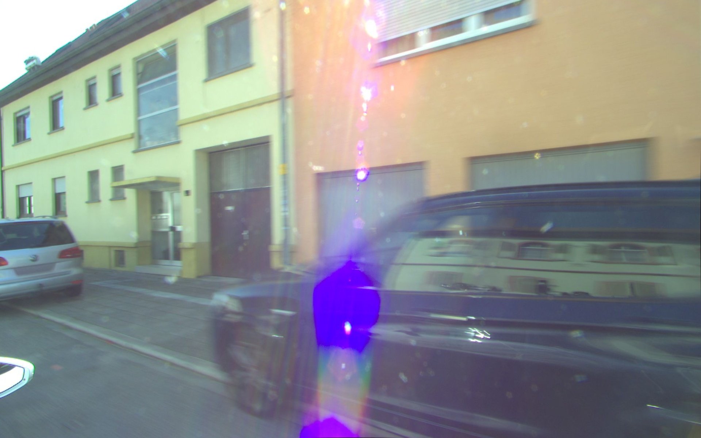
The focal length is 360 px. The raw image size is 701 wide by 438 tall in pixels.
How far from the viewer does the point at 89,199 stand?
12.2 metres

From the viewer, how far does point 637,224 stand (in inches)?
63.6

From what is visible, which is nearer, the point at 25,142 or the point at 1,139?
the point at 25,142

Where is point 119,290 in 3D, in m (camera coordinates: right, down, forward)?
(-5.09, 1.37, 7.87)

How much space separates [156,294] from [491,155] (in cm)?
691

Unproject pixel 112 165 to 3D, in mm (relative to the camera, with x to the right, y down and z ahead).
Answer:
(-7590, -1843, 11392)

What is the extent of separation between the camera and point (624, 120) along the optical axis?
473 cm

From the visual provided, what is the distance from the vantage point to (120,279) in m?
9.42

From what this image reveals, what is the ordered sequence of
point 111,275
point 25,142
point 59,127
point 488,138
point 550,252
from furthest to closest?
1. point 25,142
2. point 59,127
3. point 111,275
4. point 488,138
5. point 550,252

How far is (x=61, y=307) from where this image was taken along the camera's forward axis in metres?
6.51

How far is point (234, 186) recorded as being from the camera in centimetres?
917

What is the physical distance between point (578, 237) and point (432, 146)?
4.47m

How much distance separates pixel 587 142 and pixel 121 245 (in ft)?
39.6

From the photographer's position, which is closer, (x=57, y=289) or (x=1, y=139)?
(x=57, y=289)

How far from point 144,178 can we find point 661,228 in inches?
401

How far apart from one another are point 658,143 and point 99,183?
563 inches

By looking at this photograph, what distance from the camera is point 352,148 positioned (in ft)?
22.3

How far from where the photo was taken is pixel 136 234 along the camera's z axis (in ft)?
35.1

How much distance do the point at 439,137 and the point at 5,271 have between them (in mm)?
7750

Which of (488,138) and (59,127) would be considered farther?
(59,127)

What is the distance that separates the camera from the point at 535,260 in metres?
1.82

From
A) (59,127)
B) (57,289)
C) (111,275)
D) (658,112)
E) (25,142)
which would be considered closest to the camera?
(658,112)

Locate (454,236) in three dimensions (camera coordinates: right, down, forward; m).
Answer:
(0.57, 0.06, 1.98)
